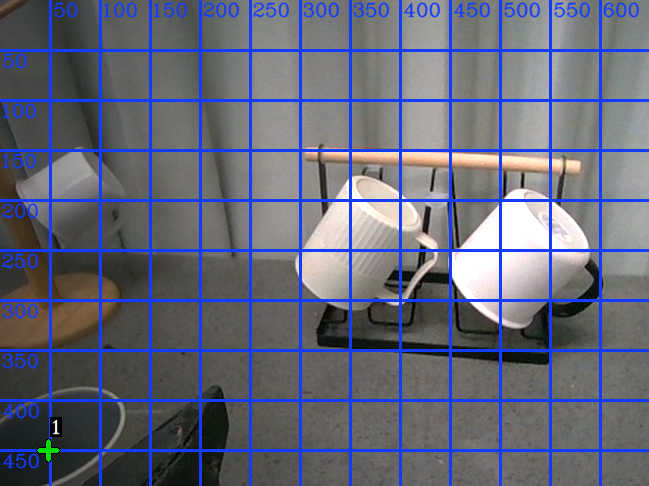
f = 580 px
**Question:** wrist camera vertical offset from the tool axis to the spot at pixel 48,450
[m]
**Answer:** 0.215 m down.

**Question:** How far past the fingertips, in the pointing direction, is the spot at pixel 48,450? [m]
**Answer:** ~0.184 m.

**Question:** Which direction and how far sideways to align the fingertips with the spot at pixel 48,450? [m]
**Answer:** 0.239 m left.

